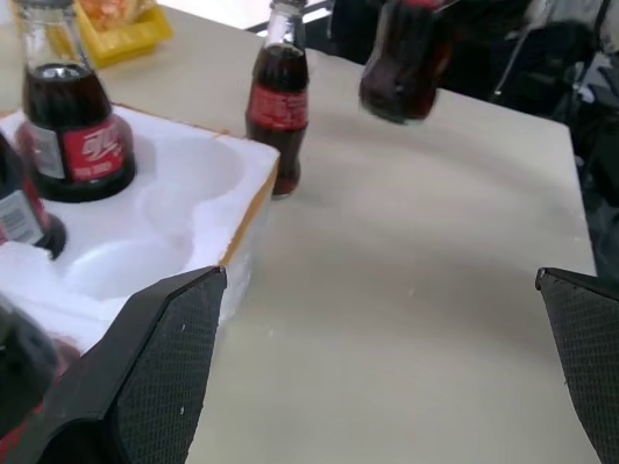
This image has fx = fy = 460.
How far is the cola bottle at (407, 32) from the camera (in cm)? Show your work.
Physical span ≈ 4.8 cm
Edge pixels: (379, 21), (451, 49)
Span in the image = √((451 − 379)² + (49 − 21)²) = 77 px
Depth = focal length × physical span ÷ span in the image = 460 × 4.8 ÷ 77 = 28.7 cm
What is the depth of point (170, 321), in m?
0.073
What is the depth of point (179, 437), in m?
0.074
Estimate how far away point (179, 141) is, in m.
0.313
